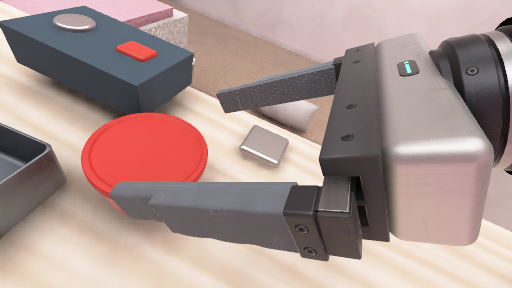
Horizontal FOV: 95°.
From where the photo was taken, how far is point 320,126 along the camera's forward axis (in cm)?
183.6

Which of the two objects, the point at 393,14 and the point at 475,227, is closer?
the point at 475,227

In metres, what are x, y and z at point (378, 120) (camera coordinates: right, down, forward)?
(0.046, -0.009, 0.088)

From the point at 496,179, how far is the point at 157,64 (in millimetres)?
1980

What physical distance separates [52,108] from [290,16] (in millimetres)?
2722

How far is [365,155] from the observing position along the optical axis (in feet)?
0.25

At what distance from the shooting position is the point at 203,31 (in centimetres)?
254.0

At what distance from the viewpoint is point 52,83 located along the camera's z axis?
31.7 centimetres

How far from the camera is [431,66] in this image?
10.6 centimetres

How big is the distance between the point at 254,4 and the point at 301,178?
2.81 meters

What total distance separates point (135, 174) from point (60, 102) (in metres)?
0.20

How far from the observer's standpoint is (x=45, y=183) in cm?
20.2

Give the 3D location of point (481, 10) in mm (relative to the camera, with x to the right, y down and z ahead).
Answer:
(1941, -1149, 2016)

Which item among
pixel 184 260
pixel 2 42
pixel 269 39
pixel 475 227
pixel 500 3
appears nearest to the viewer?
pixel 475 227

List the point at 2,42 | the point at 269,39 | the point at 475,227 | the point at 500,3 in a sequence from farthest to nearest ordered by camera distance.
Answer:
1. the point at 269,39
2. the point at 500,3
3. the point at 2,42
4. the point at 475,227

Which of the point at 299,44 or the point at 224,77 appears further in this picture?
the point at 299,44

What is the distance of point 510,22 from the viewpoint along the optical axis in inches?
4.18

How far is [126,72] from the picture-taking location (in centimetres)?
25.2

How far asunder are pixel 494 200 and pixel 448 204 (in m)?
1.90

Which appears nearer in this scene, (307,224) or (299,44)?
(307,224)

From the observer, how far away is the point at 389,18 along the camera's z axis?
89.42 inches

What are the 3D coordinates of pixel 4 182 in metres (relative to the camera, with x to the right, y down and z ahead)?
(-0.181, 0.028, 0.168)

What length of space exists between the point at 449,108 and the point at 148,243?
23.1 cm
